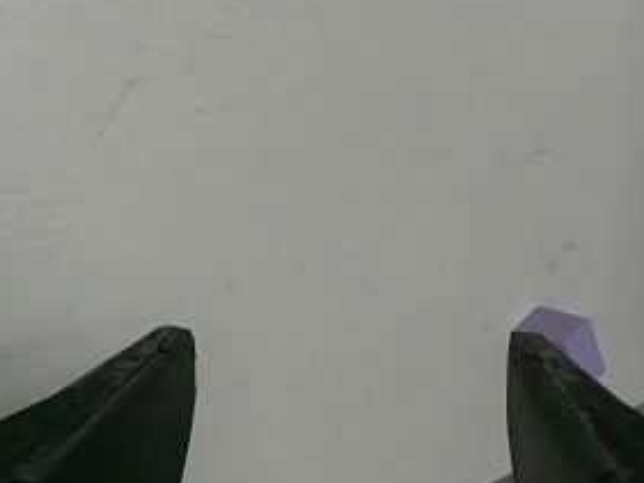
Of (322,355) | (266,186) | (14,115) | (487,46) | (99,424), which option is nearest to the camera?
(99,424)

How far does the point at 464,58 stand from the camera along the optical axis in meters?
0.382

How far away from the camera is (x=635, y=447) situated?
3.59 inches

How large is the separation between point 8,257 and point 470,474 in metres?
0.242

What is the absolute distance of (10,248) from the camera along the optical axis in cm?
28.3

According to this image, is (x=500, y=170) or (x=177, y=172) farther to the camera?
(x=500, y=170)

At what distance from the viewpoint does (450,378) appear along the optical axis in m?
0.405

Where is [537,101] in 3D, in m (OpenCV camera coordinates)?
(0.100, -0.065, 0.413)

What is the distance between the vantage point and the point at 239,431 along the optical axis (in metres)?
0.342

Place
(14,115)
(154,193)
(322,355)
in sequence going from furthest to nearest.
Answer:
1. (322,355)
2. (154,193)
3. (14,115)

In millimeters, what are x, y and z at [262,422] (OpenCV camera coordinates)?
(-22, 70, 347)

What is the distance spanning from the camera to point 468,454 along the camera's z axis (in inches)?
16.49

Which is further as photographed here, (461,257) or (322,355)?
(461,257)

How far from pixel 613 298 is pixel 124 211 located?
0.278 m

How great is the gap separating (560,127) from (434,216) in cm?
8.8

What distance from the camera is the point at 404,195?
0.374 m

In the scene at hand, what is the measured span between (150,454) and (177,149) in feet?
0.650

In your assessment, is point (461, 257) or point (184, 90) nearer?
point (184, 90)

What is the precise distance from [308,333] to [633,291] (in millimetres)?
214

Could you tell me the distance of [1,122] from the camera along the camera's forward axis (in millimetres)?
276

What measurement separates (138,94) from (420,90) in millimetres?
124

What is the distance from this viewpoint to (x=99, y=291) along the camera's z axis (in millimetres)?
302

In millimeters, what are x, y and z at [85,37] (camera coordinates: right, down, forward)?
(-74, -64, 287)
